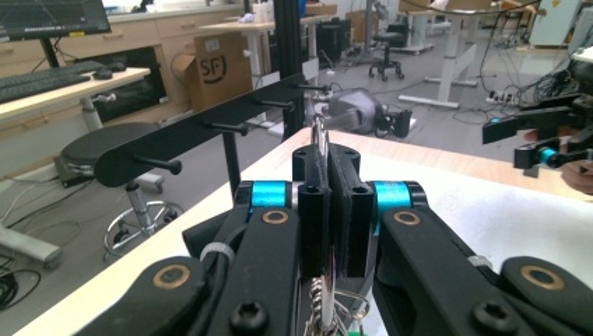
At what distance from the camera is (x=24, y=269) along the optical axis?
122.8 cm

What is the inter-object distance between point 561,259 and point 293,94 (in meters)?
0.351

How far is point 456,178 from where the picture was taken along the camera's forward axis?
19.11 inches

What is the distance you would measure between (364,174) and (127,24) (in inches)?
91.85

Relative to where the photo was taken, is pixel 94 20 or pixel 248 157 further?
pixel 248 157

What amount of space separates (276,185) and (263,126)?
225.0cm

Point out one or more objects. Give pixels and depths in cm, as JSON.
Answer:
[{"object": "peg", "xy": [154, 164], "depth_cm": 18.9}]

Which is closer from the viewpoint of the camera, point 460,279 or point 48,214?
point 460,279

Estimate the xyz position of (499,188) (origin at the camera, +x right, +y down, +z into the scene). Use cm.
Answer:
(30.6, 3.1, 45.4)

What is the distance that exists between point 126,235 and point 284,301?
4.870 feet

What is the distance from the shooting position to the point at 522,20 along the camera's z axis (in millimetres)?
3727

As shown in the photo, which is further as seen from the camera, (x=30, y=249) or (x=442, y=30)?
(x=442, y=30)

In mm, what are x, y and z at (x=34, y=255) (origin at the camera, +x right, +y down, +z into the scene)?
(-1061, 353, 1218)

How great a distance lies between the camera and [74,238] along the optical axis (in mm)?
1371

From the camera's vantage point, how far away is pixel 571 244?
0.353 m

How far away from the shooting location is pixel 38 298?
1.100 metres

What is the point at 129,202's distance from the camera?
1587 millimetres

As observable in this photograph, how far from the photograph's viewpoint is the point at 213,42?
2.326 metres
